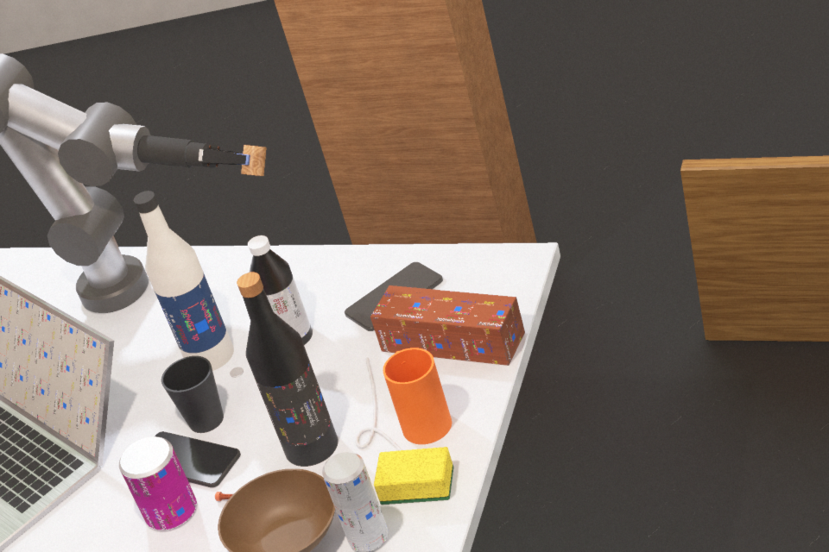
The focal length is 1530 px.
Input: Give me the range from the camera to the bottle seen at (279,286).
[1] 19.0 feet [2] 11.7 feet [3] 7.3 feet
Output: 3
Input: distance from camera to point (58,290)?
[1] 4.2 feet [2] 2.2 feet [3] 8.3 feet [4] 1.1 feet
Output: 3
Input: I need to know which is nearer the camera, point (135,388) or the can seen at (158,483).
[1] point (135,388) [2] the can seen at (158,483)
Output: 2
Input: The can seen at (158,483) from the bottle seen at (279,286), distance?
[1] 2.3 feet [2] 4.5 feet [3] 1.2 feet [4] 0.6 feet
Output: 3
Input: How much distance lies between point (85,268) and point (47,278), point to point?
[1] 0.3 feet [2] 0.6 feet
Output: 2
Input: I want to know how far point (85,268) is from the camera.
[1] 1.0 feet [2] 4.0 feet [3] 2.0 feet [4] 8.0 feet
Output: 4
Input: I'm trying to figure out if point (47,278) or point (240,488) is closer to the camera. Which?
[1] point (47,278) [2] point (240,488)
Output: 2
